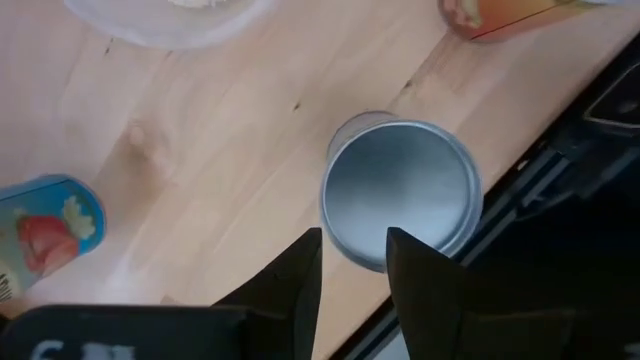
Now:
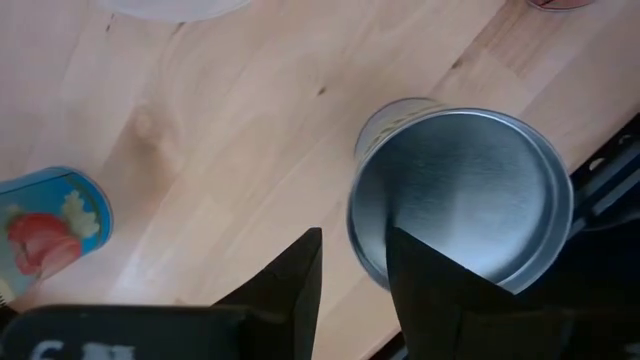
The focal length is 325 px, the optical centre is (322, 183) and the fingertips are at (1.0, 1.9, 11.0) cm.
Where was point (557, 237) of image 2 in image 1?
[472, 220]
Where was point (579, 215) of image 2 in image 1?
[512, 207]
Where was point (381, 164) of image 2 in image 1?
[345, 165]
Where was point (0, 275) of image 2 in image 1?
[12, 272]
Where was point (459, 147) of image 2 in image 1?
[403, 152]
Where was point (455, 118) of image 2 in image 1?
[399, 128]
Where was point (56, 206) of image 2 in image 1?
[57, 209]
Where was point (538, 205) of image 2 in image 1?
[460, 193]
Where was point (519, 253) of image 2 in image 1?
[449, 232]
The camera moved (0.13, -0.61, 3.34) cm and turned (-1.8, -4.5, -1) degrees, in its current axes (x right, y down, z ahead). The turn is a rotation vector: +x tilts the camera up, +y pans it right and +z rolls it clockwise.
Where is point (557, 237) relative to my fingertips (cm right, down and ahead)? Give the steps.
In image 1: (472, 220)
Lens distortion: small
Corrected for the turn = (472, 220) rotated by (1.8, 4.5, 1) degrees = (503, 214)
Shift in x = 503 - 557 = -54 px
Pixels from centre = 503 - 322 = 181 px
Depth = (focal length * move right - pixels from centre * move ahead) / shift = (325 * 0.13 - 181 * 3.34) / (-54) = (42.25 - 604.54) / (-54) = -562.29 / (-54) = 10.4 cm
Right of the camera = (x - centre x) * depth / focal length = (557 - 322) * 10.4 / 325 = 7.5 cm
Down from the camera = (y - centre y) * depth / focal length = (237 - 183) * 10.4 / 325 = 1.7 cm
From the fingertips = (right, down, depth) - fingertips = (7.5, 1.7, 10.4) - (1.0, 1.9, 11.0) = (6.5, -0.2, -0.6) cm
If I closed now, would that point be between the fingertips? no
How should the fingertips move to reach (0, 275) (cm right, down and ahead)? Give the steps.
In image 1: (12, 272)
Lens distortion: small
Corrected for the turn = (12, 272) rotated by (1.8, 4.5, 1) degrees = (58, 251)
Shift in x = 58 - 0 = 58 px
Pixels from centre = 58 - 322 = -264 px
Depth = (focal length * move right - pixels from centre * move ahead) / shift = (325 * 0.13 - (-264) * 3.34) / 58 = (42.25 - (-881.76)) / 58 = 924.01 / 58 = 15.9 cm
Right of the camera: about -16.0 cm
Down from the camera: about 4.6 cm
From the fingertips = (right, down, depth) - fingertips = (-16.0, 4.6, 15.9) - (1.0, 1.9, 11.0) = (-17.0, 2.7, 4.9) cm
If I closed now, would that point be between the fingertips? no
